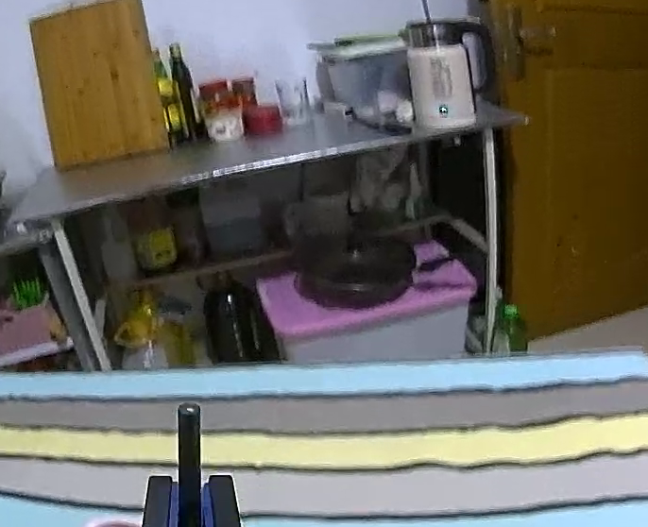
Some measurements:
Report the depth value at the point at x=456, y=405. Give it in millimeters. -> Approximately 477 mm.
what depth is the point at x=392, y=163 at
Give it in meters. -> Its depth is about 1.560 m.
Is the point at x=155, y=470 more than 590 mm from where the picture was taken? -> no
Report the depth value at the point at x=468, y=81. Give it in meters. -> 1.256 m.
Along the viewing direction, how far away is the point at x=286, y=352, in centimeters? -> About 136.1 cm from the camera.
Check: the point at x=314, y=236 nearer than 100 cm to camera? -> no
